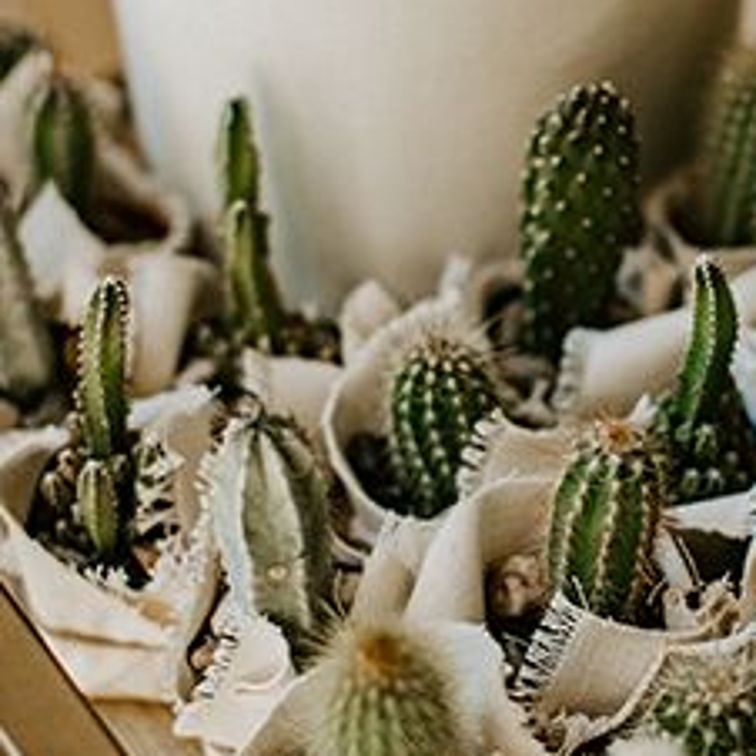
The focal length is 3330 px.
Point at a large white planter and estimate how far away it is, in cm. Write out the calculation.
Pixel: (403, 45)
Edge pixels: (122, 45), (730, 31)
Size in the image = sqrt((730 - 122)**2 + (45 - 31)**2) = 608 px
Real size ~ 14.3 cm
Depth = focal length * real size / size in the image = 3330 * 14.3 / 608 = 78.3 cm
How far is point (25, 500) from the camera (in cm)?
74.4
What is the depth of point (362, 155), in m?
0.787
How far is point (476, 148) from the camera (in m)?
0.788
